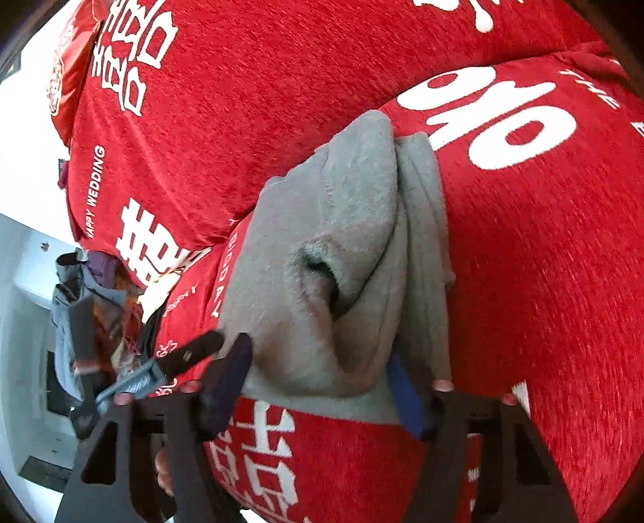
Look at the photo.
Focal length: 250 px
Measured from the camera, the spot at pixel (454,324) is 0.123 m away.
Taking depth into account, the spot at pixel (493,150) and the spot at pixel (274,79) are 0.243 m apart.
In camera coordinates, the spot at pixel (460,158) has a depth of 0.161 m.
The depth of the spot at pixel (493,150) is 0.139 m.
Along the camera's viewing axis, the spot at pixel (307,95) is 0.239 m out.
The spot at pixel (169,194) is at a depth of 0.424 m.
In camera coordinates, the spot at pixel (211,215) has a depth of 0.445 m.
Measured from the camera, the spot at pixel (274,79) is 0.222 m away.
